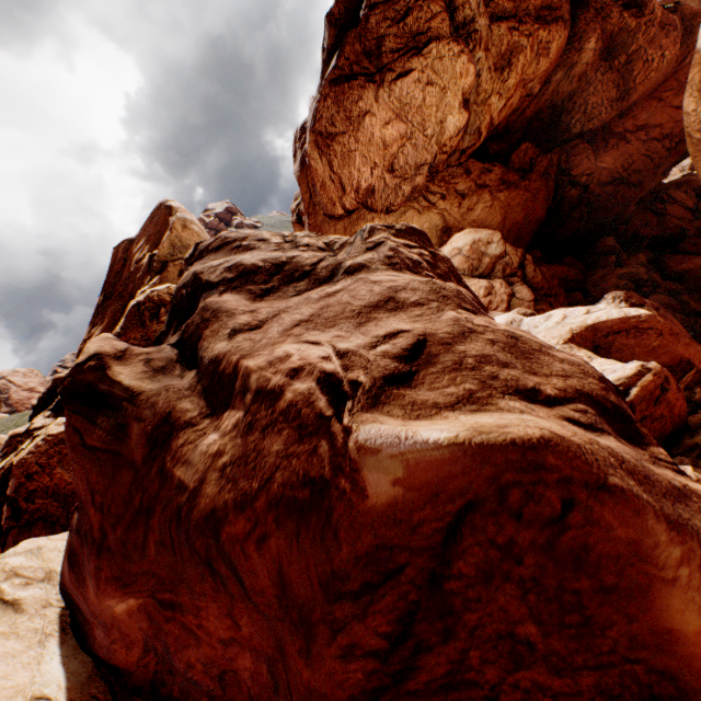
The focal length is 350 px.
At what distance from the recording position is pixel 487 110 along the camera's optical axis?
2627cm

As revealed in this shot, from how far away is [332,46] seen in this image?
28.2 m

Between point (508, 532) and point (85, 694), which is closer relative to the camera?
point (508, 532)

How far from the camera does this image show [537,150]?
32156 millimetres

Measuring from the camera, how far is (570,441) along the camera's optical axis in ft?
16.9

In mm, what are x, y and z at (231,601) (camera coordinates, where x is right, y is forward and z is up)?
(-2269, 6691, -4799)

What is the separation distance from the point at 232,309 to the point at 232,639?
7509 millimetres

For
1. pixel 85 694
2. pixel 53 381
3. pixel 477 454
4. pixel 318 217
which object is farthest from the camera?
pixel 318 217

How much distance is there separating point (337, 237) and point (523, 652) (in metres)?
13.8

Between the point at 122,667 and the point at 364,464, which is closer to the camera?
the point at 364,464

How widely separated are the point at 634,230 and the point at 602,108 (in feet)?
52.1

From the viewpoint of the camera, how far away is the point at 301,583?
5.71 metres

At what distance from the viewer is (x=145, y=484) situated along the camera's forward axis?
26.5 feet

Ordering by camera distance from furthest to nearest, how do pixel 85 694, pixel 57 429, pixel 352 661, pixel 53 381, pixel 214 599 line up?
pixel 53 381 → pixel 57 429 → pixel 85 694 → pixel 214 599 → pixel 352 661

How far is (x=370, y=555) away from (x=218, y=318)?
701 centimetres

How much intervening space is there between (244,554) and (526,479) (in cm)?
465

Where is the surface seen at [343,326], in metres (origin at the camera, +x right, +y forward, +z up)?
(-0.16, 7.86, 0.53)

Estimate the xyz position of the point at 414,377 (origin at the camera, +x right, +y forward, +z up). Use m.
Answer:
(1.20, 6.59, -0.50)

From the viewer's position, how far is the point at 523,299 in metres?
26.0

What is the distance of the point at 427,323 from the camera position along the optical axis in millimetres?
8016

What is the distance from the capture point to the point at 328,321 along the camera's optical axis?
8234 mm

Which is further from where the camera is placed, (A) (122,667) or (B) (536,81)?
(B) (536,81)

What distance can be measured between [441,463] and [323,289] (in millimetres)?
7129
